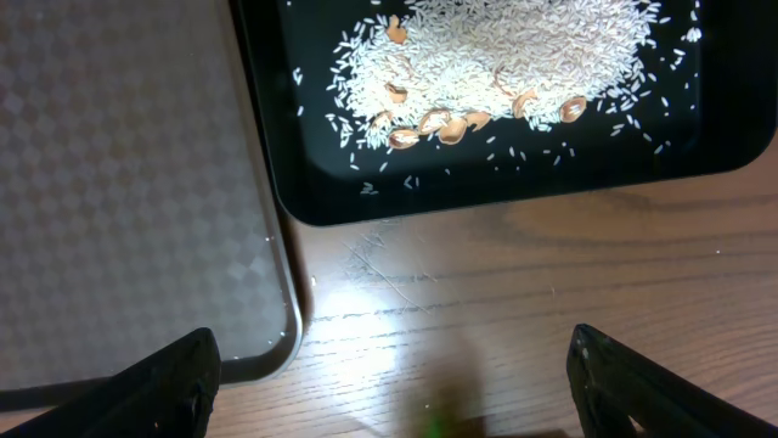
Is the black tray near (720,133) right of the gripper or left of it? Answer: Right for the black tray near (720,133).
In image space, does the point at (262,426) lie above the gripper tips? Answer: No.
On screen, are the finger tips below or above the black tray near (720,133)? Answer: In the picture, the finger tips are below the black tray near (720,133).
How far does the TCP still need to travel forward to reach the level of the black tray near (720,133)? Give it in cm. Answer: The black tray near (720,133) is 17.0 centimeters ahead.
